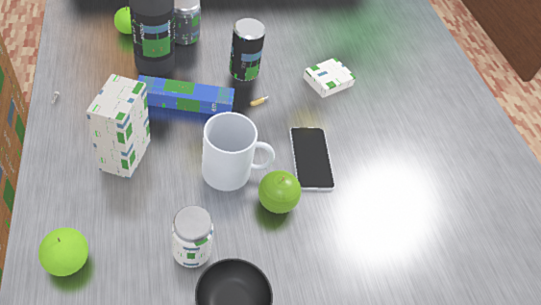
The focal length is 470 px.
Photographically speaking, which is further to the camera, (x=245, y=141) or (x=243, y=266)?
(x=245, y=141)

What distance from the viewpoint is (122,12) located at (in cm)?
103.4

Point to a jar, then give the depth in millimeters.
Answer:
(192, 236), 680 millimeters

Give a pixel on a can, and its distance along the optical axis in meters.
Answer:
[246,48], 0.956 meters

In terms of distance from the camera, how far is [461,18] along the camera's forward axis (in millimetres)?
2647

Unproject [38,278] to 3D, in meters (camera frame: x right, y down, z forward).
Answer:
(-0.352, 0.192, 0.703)

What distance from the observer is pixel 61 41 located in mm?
1025

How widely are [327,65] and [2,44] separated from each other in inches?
44.95

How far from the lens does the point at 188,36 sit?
1.053 m

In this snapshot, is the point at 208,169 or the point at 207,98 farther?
the point at 207,98

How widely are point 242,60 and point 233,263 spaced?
0.435 m

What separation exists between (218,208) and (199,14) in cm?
45.8

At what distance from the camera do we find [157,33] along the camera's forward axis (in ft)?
3.002

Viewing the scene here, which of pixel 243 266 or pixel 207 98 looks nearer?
pixel 243 266

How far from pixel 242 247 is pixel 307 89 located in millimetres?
408

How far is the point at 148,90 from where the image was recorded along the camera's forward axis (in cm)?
92.2

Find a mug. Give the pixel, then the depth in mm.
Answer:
[231,139], 871 mm

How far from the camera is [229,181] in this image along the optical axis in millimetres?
827

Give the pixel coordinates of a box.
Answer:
[329,77]

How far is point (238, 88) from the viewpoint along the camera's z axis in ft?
3.330

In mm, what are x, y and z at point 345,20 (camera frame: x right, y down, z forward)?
(190, -336, 1217)
